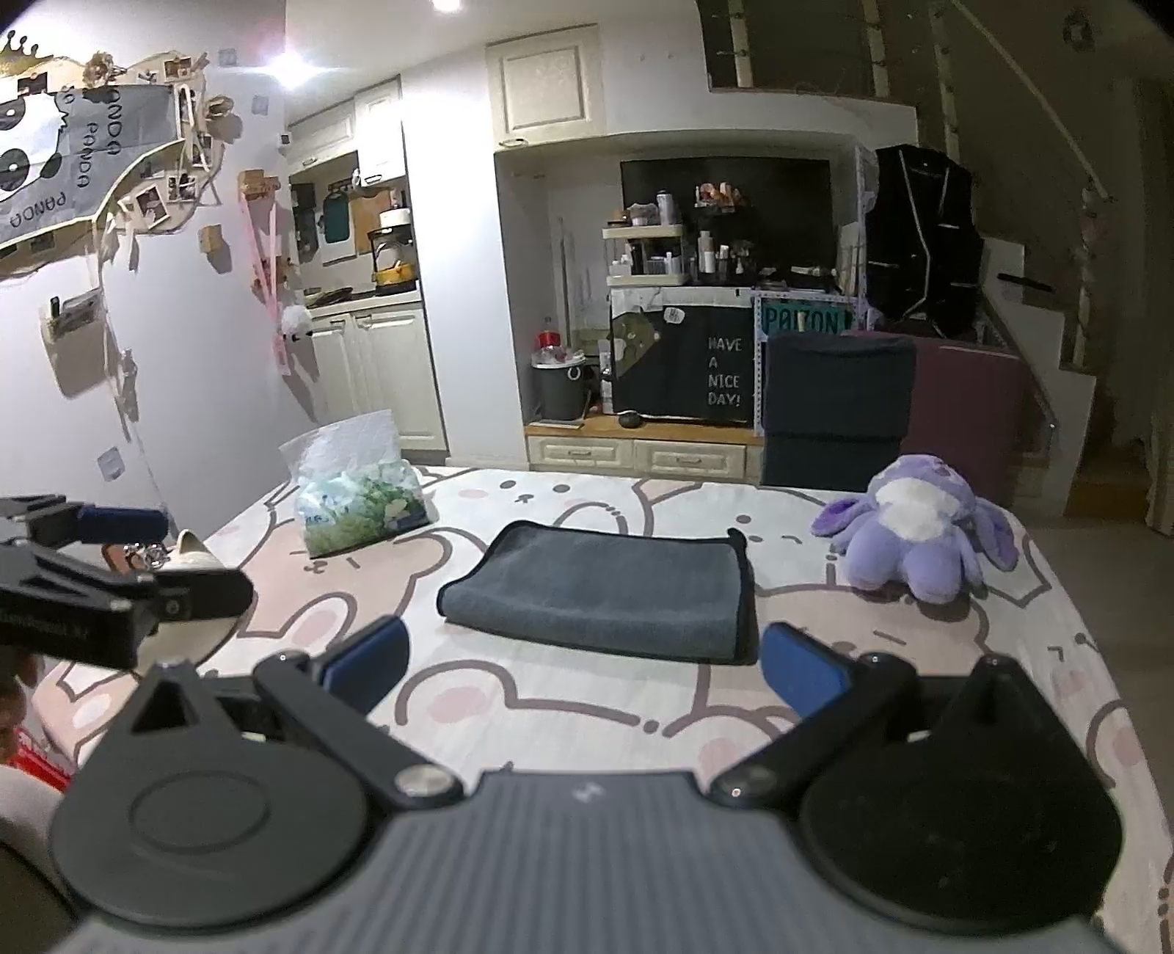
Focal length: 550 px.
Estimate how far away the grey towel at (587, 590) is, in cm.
56.1
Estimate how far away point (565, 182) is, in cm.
232.8
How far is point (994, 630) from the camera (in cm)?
43.4
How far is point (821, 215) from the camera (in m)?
2.05
